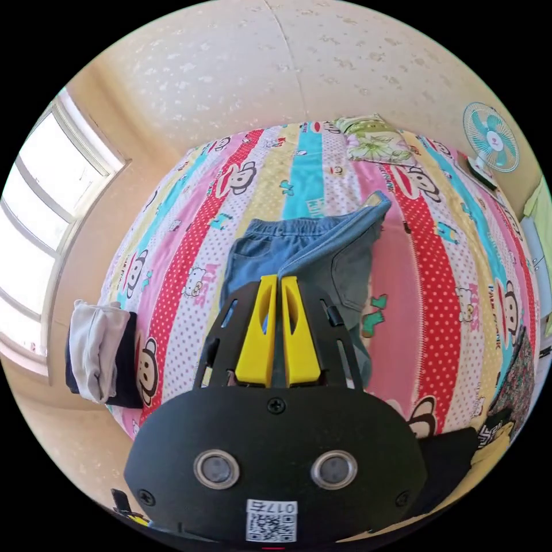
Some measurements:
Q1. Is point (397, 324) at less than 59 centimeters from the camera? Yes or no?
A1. Yes.

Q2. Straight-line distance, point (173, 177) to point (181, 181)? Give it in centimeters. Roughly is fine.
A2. Straight line: 16 centimeters.

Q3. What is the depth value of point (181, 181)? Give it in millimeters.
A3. Point (181, 181) sits about 687 millimeters away.

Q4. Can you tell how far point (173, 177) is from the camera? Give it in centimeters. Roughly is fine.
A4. Depth: 75 centimeters.

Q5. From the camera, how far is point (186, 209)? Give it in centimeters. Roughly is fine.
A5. Roughly 56 centimeters from the viewpoint.

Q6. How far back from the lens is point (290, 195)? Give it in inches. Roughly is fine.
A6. It's 17 inches away.

